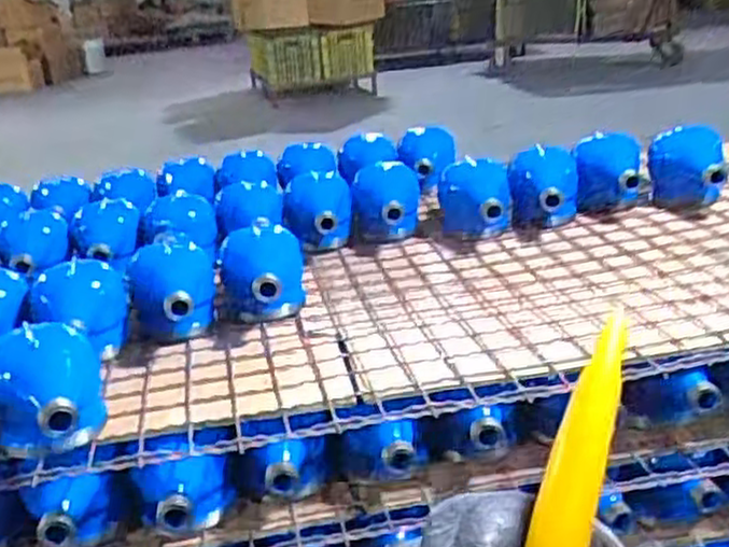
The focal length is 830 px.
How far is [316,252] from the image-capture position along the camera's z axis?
3.547ft

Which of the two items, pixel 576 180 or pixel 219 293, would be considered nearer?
pixel 219 293

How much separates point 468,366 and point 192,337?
299 millimetres

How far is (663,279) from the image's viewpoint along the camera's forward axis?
2.808ft

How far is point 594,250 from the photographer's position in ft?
3.19

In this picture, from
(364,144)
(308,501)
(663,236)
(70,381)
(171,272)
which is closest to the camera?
(70,381)

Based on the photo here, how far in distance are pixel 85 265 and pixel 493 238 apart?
0.51m

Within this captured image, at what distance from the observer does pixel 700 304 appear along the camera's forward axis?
30.90 inches

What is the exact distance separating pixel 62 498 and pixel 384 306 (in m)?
0.37

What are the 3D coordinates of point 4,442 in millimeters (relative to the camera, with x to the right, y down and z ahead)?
(-280, 131, 635)

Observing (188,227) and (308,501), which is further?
(188,227)

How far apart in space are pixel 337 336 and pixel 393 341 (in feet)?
0.22

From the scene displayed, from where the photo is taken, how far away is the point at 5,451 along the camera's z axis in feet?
2.11

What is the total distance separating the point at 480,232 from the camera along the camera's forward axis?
1.07 m

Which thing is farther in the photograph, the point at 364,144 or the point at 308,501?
the point at 364,144

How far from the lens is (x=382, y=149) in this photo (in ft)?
4.31

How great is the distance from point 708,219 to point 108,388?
723 millimetres

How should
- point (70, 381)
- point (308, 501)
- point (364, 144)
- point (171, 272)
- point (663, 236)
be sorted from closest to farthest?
point (70, 381) → point (308, 501) → point (171, 272) → point (663, 236) → point (364, 144)

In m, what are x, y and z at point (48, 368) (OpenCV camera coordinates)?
(-0.241, 0.073, 0.624)

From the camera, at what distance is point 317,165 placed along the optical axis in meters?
1.27

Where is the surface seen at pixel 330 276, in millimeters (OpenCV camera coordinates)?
(-42, 3, 999)

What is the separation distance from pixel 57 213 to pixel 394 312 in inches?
20.20

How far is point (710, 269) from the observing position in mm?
860
